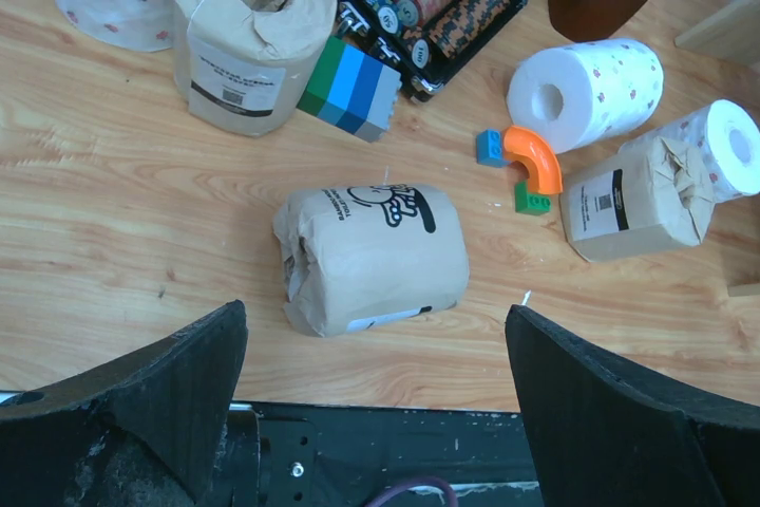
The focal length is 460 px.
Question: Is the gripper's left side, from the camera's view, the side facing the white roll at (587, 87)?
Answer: No

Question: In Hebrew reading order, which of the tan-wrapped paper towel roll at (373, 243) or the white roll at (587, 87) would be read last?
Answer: The tan-wrapped paper towel roll

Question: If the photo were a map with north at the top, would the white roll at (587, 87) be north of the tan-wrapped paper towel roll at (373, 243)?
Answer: Yes

